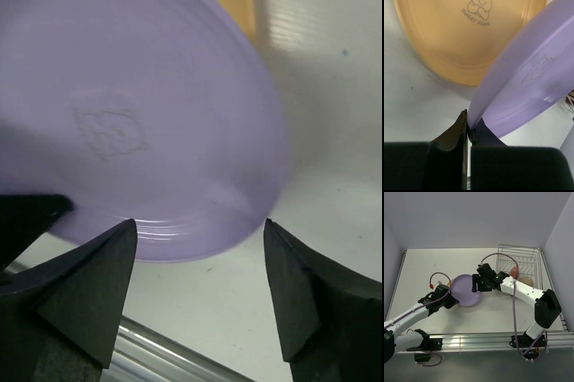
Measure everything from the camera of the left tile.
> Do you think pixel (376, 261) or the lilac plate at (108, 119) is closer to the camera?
Of pixel (376, 261) and the lilac plate at (108, 119), the one in front from the camera's view is the lilac plate at (108, 119).
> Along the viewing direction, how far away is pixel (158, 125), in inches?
The range from the camera to pixel (158, 125) is 6.9 inches.
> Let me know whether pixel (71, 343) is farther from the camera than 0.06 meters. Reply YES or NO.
YES
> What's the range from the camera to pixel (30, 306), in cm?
Measured from the camera, pixel (30, 306) is 6.6 centimeters away.
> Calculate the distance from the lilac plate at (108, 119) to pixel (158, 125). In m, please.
Going straight from the lilac plate at (108, 119) to pixel (158, 125) covers 0.031 meters.
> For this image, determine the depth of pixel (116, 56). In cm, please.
The camera sees pixel (116, 56) at a depth of 15.4 centimeters.
